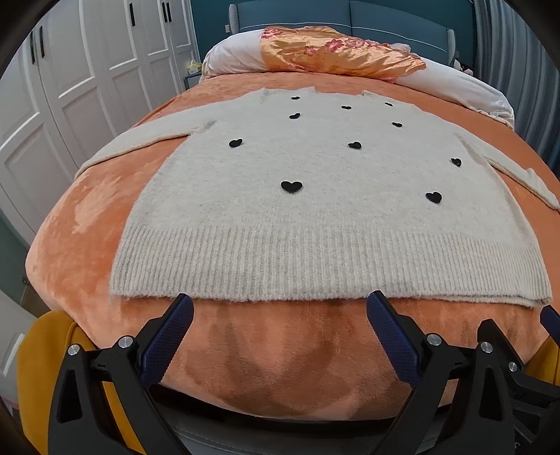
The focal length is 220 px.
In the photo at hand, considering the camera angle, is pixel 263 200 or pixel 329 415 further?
pixel 263 200

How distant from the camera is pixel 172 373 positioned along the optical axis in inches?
4.42

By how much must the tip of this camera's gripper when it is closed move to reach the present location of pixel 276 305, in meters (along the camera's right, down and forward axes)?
(-0.003, 0.011, 0.008)

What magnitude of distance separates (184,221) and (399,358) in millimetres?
185

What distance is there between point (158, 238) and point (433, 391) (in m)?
0.202

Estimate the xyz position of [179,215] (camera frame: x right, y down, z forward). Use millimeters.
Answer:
(-95, -20, 186)

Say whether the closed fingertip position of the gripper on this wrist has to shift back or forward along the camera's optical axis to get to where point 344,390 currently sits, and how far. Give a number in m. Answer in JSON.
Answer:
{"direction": "back", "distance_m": 0.029}

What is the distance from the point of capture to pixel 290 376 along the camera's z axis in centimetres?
11.1

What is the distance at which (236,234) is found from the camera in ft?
0.551

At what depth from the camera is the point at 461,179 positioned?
20.4 centimetres

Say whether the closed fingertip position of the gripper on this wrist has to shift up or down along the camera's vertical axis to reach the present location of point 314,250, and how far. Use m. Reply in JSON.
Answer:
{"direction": "up", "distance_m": 0.025}

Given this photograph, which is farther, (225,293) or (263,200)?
(263,200)

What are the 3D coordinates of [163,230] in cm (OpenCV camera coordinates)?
(-10.5, -0.5, 17.4)

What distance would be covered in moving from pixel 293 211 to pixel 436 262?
127mm

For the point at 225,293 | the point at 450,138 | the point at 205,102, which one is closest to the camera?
the point at 225,293

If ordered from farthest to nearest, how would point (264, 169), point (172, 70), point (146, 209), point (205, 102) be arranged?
1. point (172, 70)
2. point (205, 102)
3. point (264, 169)
4. point (146, 209)

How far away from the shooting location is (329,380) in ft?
0.351

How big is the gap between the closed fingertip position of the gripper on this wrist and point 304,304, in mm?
20

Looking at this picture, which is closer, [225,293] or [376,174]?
[225,293]

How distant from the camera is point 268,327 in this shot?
13.1 centimetres

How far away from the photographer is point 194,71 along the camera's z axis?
4.583 feet

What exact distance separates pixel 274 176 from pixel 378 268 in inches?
5.31

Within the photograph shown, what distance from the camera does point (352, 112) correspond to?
34.2 centimetres

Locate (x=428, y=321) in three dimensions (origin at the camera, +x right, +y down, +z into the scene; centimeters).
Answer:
(10.4, 6.0, 11.9)

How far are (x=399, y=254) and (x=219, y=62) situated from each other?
3.773 feet

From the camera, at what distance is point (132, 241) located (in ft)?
0.528

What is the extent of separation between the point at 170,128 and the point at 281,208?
33.0cm
